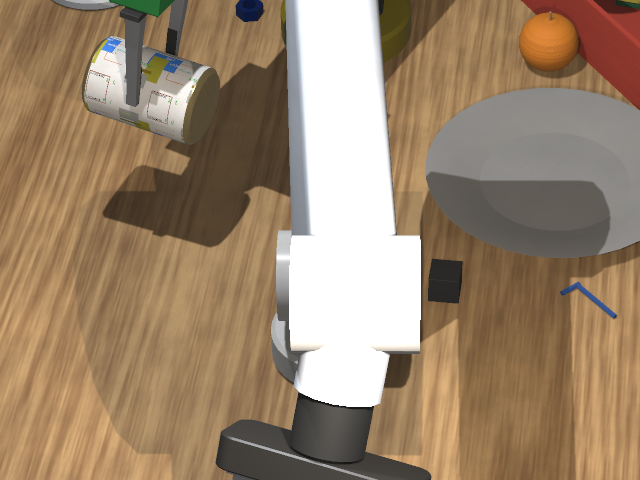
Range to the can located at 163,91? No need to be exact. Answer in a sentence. The can located at 163,91 has a depth from the camera of 7 ft.
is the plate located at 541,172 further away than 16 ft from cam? No
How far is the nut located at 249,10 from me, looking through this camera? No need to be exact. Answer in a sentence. From where the picture was taken, the nut located at 249,10 is about 8 ft away.
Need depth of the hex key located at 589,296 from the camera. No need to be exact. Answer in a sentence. The scene depth at the hex key located at 589,296 is 7 ft.
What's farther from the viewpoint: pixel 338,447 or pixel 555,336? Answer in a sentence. Depth comparison of pixel 338,447 and pixel 555,336: the farther is pixel 555,336.
